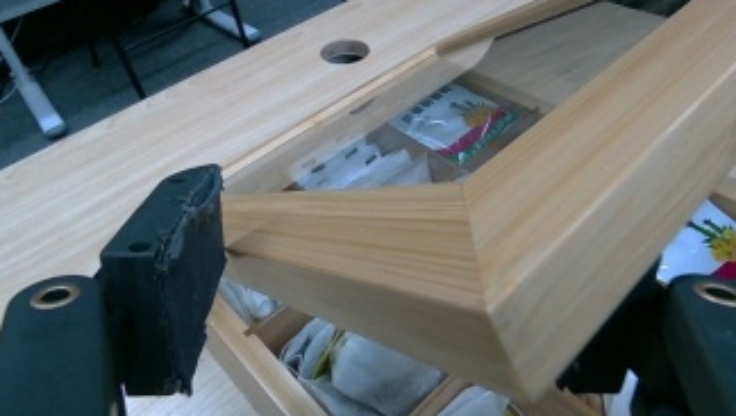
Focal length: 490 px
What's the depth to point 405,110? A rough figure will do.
307 millimeters
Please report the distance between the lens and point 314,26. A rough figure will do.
544 millimeters
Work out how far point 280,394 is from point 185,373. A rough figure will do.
109 millimeters
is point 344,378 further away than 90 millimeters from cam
yes
